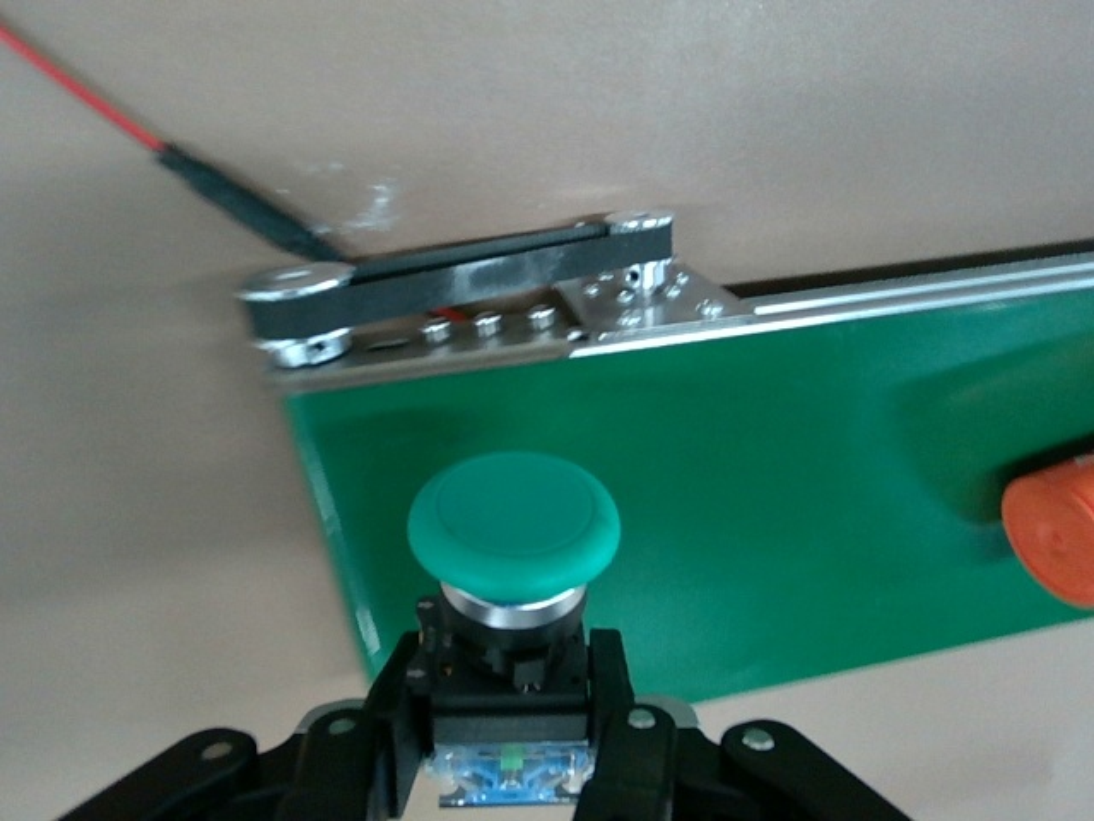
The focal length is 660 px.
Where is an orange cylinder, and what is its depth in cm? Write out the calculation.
Position in the image: (1046, 503)
Opposite edges: (1047, 469), (1047, 589)
Size in pixels = 589 - 469 = 120 px
Real size ≈ 4.2 cm
Distance = focal length · real size / size in pixels = 660 · 4.2 / 120 = 23.1 cm
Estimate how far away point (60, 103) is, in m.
0.193
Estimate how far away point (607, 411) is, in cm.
19.3
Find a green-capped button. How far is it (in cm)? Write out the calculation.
Position in the image: (515, 529)
Opposite edges: (407, 527), (619, 527)
Size in pixels = 619 - 407 = 212 px
Real size ≈ 4.2 cm
Distance = focal length · real size / size in pixels = 660 · 4.2 / 212 = 13.1 cm
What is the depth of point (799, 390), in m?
0.202
